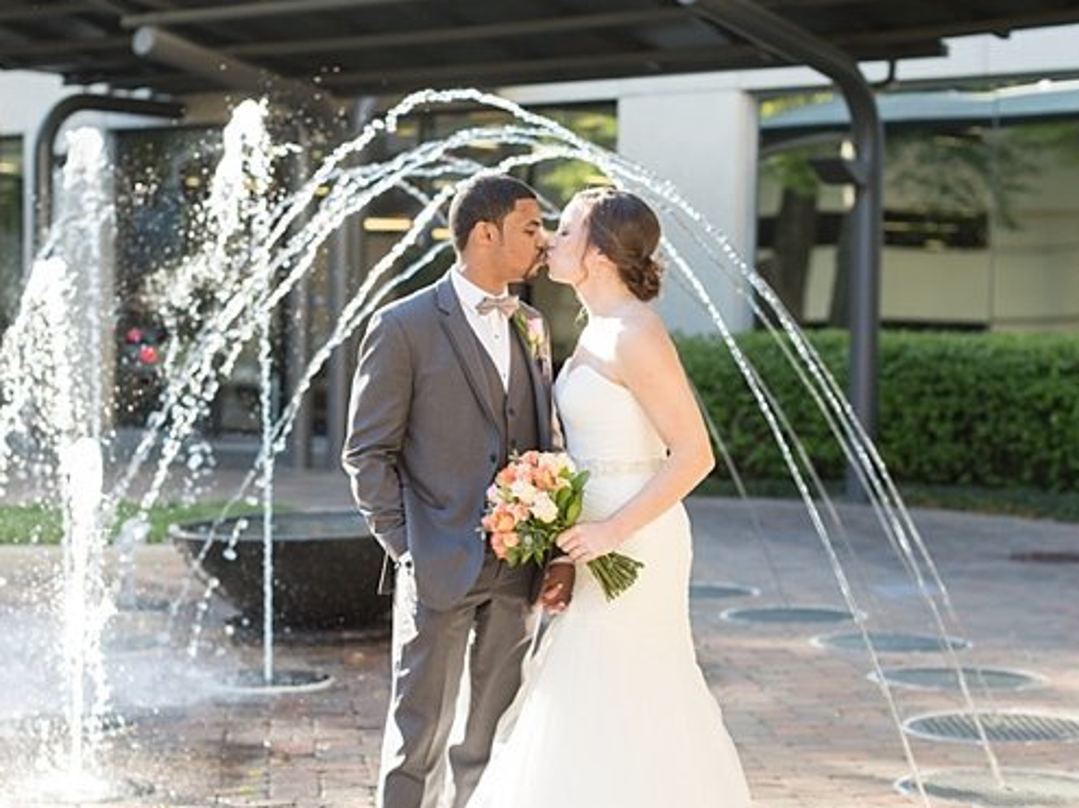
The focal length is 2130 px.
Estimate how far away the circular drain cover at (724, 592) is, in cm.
1231.2
